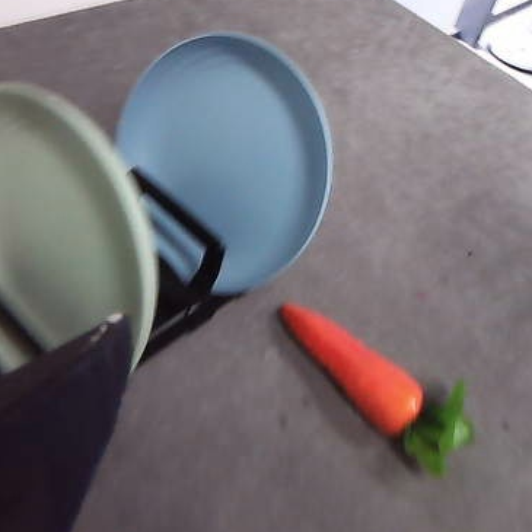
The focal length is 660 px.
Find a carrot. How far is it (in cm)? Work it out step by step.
Location: (384, 392)
Endpoints: (289, 303), (465, 443)
Size in the image = sqrt((465 - 289)**2 + (443 - 303)**2) = 225 px
Physical size ~ 18.0 cm
Depth = focal length * physical size / size in the image = 660 * 18.0 / 225 = 52.8 cm
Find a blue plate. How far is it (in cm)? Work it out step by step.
Location: (222, 120)
Endpoints: (169, 49), (302, 248)
Size in the image = sqrt((302 - 169)**2 + (248 - 49)**2) = 239 px
Physical size ~ 19.9 cm
Depth = focal length * physical size / size in the image = 660 * 19.9 / 239 = 55.0 cm
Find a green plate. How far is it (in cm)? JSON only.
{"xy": [34, 191], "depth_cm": 45.1}
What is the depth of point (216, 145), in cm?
54.7
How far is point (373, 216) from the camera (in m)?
0.693
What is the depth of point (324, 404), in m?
0.515
